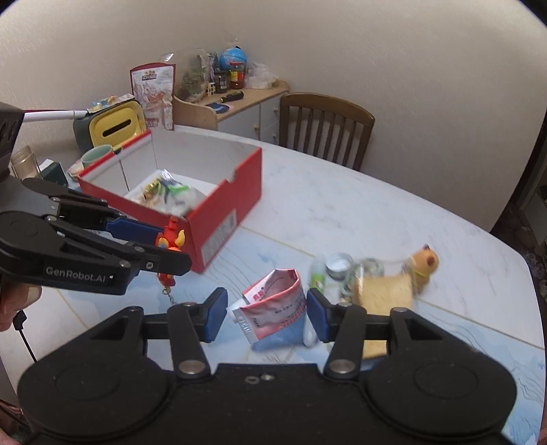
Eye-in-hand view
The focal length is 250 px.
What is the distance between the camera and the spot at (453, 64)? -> It's about 67.9 centimetres away.
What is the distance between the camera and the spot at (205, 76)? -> It's about 89.0 centimetres away.
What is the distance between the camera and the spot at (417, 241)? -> It's about 42.5 centimetres away.
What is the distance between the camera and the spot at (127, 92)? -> It's about 71.2 centimetres away.
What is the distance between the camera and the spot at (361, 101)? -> It's about 100.9 centimetres away.
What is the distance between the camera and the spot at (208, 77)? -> It's about 90.3 centimetres away.
